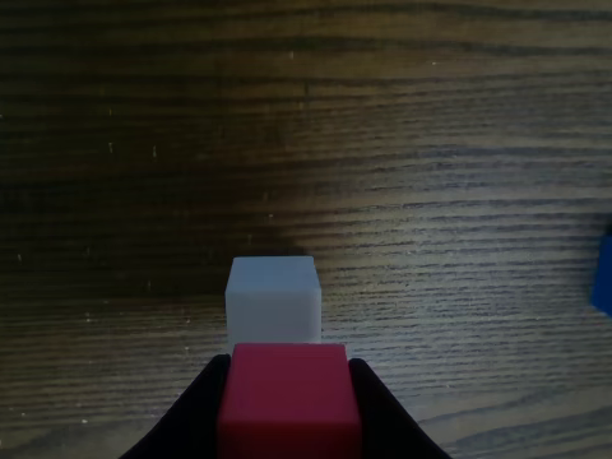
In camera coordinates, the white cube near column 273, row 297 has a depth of 4.3 in.
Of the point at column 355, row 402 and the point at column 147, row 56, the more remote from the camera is the point at column 147, row 56.
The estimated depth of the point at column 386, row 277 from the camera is 5.5 in.
